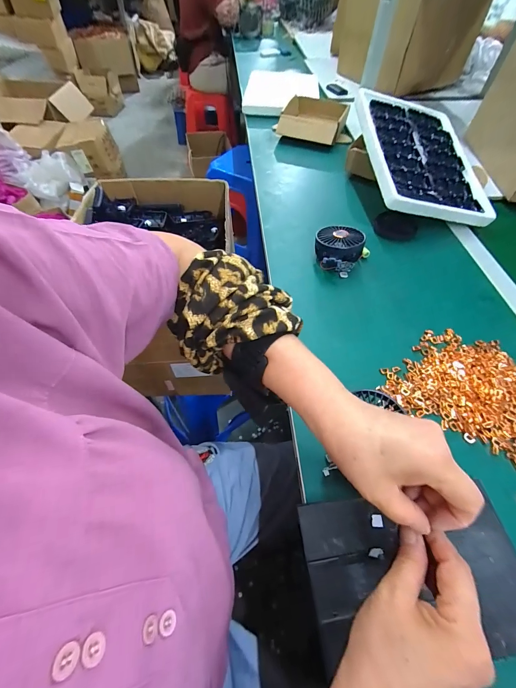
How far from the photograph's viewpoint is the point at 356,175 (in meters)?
0.70

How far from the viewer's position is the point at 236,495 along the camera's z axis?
48.8cm

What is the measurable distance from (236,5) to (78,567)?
223.7 centimetres

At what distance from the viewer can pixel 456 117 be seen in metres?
0.97

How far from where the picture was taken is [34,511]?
14.0cm

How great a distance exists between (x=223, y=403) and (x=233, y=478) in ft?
2.18

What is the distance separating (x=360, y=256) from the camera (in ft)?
1.73

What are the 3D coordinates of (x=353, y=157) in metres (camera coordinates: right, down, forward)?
(0.223, -0.436, 0.677)

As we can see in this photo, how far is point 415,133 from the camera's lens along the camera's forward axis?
0.64m

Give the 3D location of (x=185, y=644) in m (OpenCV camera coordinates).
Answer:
(-0.047, 0.196, 0.188)

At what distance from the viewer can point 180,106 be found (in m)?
2.13

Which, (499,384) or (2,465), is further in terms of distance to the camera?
(499,384)

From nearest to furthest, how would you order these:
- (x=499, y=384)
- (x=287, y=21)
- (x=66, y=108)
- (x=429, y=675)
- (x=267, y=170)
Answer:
1. (x=429, y=675)
2. (x=499, y=384)
3. (x=267, y=170)
4. (x=287, y=21)
5. (x=66, y=108)

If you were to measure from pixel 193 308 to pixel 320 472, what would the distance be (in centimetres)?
24.1

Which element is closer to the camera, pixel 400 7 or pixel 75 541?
pixel 75 541

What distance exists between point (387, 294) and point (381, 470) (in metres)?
0.37

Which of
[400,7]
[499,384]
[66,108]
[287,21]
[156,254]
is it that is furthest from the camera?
[66,108]

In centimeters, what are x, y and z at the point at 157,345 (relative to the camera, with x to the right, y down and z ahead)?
(-15.8, 0.3, 45.2)

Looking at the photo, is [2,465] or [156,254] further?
[156,254]

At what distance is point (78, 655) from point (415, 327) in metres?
0.50

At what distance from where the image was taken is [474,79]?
1.02m

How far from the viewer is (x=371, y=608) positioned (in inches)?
7.80

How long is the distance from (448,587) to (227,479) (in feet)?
1.18
